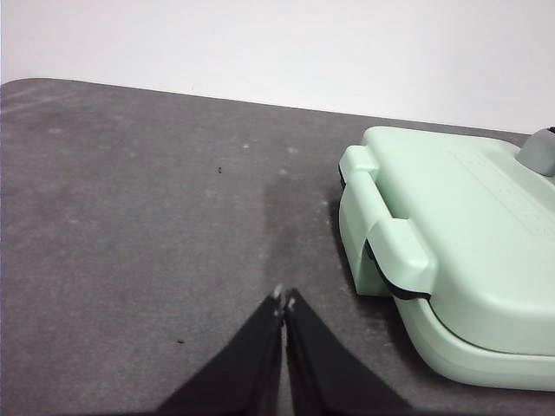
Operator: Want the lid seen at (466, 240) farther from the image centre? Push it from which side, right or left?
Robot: left
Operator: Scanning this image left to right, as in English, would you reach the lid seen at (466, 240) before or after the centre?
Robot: after
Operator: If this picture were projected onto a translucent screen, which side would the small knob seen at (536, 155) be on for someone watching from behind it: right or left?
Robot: left
